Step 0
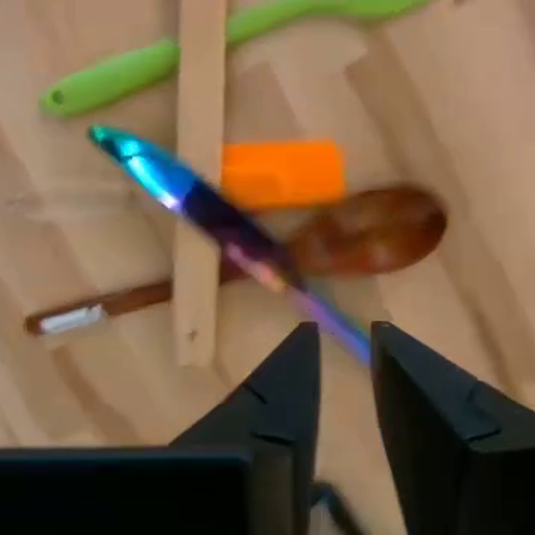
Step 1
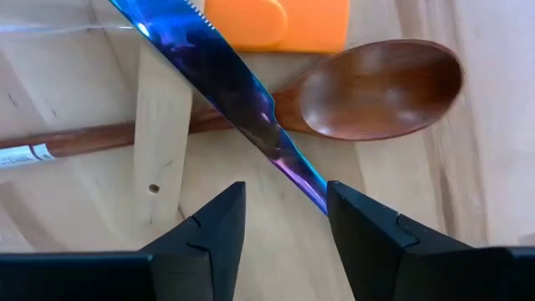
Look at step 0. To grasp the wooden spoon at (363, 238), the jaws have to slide right.
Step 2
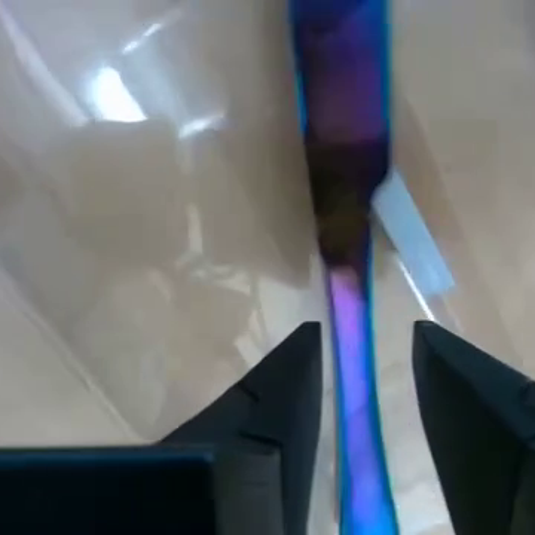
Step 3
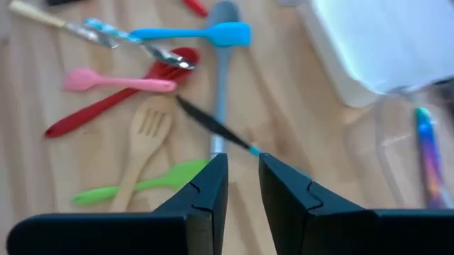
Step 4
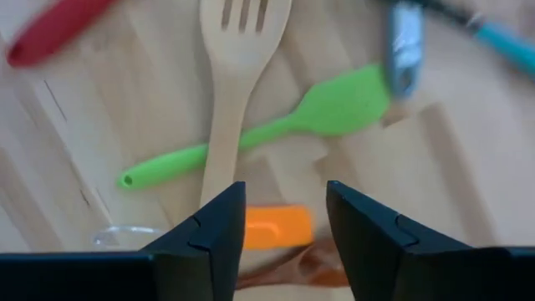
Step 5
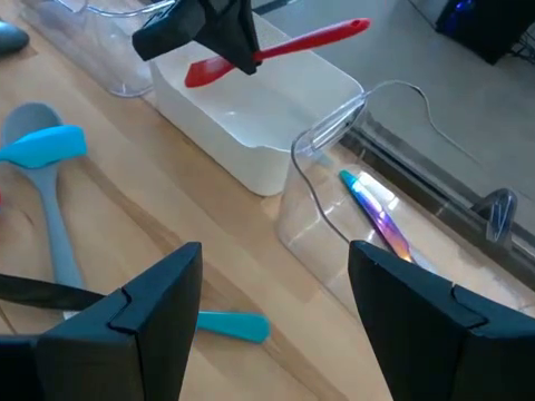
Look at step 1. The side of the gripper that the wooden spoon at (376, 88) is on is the right.
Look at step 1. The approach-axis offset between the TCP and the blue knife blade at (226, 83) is 1.6 centimeters.
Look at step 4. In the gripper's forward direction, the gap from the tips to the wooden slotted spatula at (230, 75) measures 10.0 centimeters.
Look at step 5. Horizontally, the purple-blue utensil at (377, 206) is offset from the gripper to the right.
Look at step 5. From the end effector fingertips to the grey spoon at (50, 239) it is 25.2 centimeters.
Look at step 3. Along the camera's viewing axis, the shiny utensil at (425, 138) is 30.9 centimeters out.
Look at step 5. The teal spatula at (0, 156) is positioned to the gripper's left.
